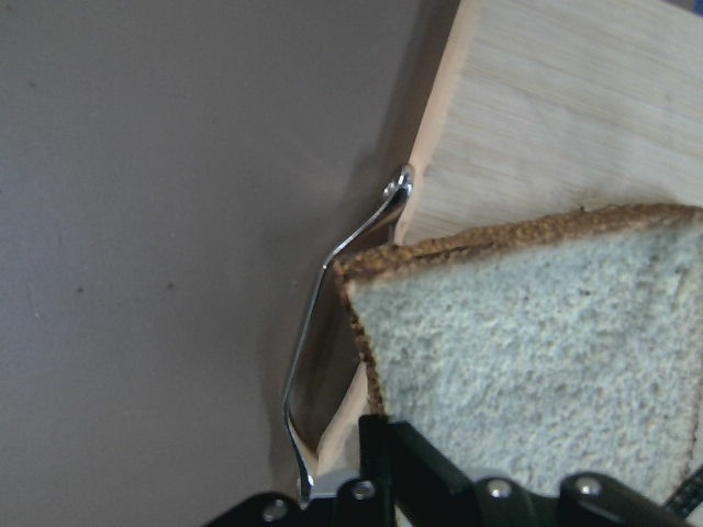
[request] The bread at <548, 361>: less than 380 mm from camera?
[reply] yes
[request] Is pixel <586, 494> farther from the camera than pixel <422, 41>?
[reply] no
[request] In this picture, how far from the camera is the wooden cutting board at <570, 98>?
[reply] 152 mm
